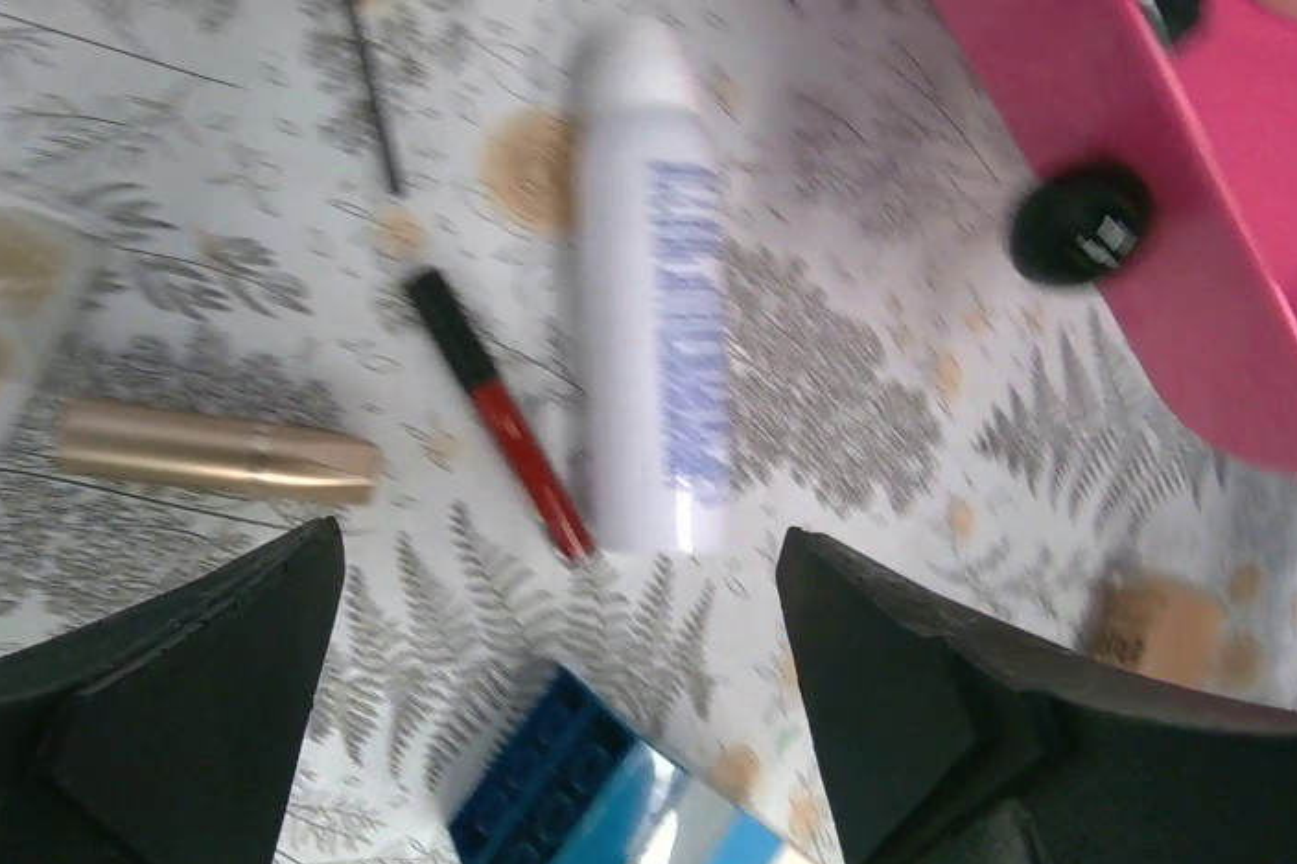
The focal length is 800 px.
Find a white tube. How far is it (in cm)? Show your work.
Position in the image: (651, 295)
Edge pixels: (580, 289), (720, 282)
Apparent size = sqrt((720 - 580)**2 + (289 - 282)**2) = 140 px
True size ~ 4.2 cm
Depth = focal length * true size / apparent size = 800 * 4.2 / 140 = 24.0 cm
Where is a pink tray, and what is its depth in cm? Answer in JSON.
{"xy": [1220, 314], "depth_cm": 18.5}
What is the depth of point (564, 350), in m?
0.262
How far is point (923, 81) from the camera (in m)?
0.306
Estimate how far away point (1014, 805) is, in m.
0.073
